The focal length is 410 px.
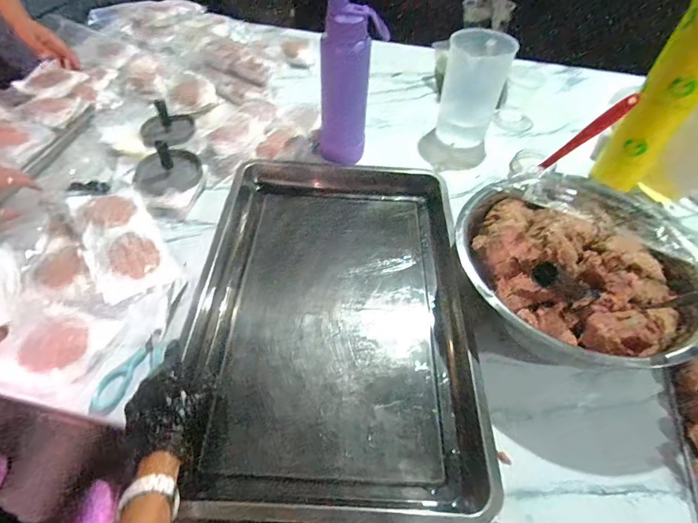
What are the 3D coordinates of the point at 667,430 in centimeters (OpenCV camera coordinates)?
(41.3, 21.9, 53.5)

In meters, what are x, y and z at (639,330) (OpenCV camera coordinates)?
(0.372, 0.089, 0.529)

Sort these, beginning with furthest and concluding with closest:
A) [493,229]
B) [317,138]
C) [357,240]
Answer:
[317,138]
[357,240]
[493,229]

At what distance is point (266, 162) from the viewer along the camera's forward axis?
2.501 feet

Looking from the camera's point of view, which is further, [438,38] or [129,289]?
[438,38]

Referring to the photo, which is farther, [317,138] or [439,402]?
[317,138]

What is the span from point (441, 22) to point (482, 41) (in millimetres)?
237

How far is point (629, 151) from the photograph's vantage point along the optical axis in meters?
0.789

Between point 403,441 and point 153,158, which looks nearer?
point 403,441

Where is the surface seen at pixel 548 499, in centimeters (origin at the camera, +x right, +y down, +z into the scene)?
(22.9, 27.3, 47.3)

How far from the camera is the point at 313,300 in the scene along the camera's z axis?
63.8 centimetres

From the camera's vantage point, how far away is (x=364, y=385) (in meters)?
0.546

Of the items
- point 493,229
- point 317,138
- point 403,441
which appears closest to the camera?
point 403,441

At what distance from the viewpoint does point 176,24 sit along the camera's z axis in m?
1.168

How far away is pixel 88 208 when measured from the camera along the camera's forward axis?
0.656 meters

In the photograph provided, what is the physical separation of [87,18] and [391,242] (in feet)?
3.431

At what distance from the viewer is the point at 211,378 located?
0.540 m

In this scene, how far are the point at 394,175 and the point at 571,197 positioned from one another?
11.87 inches

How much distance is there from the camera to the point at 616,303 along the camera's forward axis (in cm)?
56.7

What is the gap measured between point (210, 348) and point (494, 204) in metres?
0.493

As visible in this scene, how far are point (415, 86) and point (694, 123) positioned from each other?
587mm

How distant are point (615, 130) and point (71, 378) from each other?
0.982 meters

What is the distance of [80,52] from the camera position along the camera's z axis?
3.471 ft
